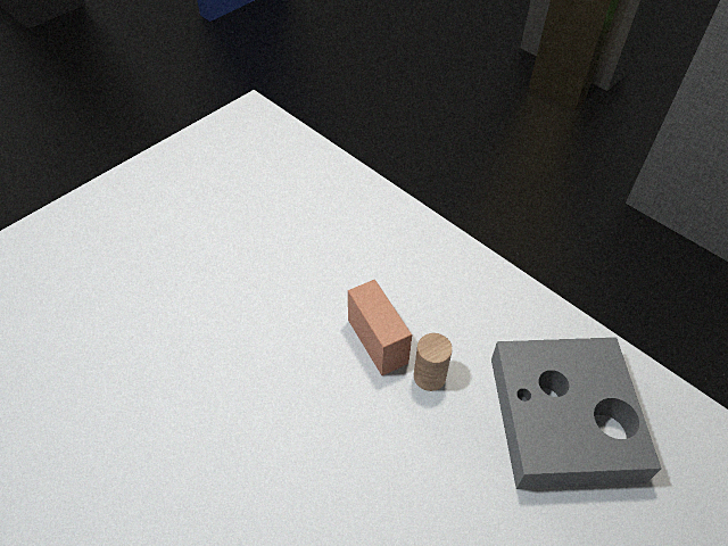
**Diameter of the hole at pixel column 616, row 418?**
0.050 m

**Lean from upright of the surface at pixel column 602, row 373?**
90 degrees

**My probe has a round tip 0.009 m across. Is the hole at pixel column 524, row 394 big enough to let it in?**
Yes

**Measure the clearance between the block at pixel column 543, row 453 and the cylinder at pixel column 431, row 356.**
0.060 m

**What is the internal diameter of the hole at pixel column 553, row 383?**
0.035 m

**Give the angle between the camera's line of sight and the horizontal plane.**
52 degrees

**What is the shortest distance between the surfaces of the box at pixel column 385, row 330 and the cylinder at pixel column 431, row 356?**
0.011 m

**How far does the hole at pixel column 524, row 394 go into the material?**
0.018 m

